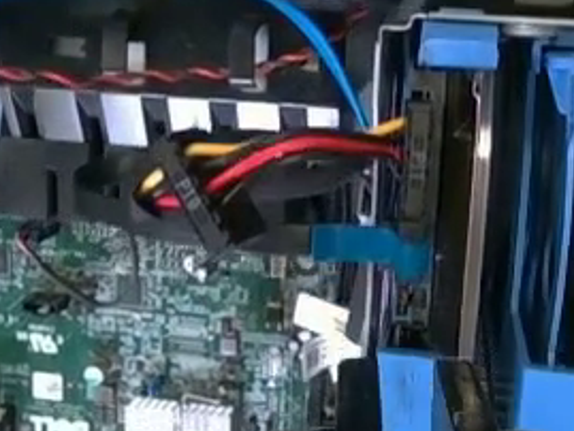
1. Estimate how far from the lens point <203, 94> is. Use mm. Just the number.
241
2. How far is point <538, 254> located from point <144, 395> (mm)? Just the number.
200
3. How far are point <80, 393> and point <203, 94> from each other (mm)? Just the number.
182
4. Compare the depth of point <24, 173> and point <80, 393>; which is closer to the camera?
point <24, 173>
